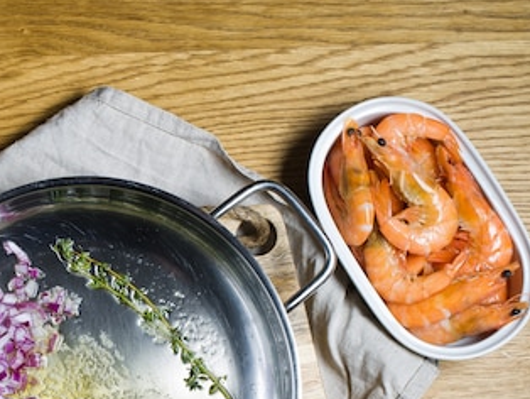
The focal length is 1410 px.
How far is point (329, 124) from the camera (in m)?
0.96
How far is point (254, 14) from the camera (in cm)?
99.3
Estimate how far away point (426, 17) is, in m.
1.00
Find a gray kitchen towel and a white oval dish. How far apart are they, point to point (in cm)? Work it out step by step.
Gray kitchen towel: pixel (54, 154), depth ~ 96.6 cm
White oval dish: pixel (493, 198), depth ~ 97.0 cm
Gap in the image plane ~ 30.3 cm
Depth gap = 97.0 - 96.6 = 0.4 cm
Total distance = sqrt(gap in the image plane**2 + depth gap**2) = sqrt(30.3**2 + 0.4**2) = 30.3 cm
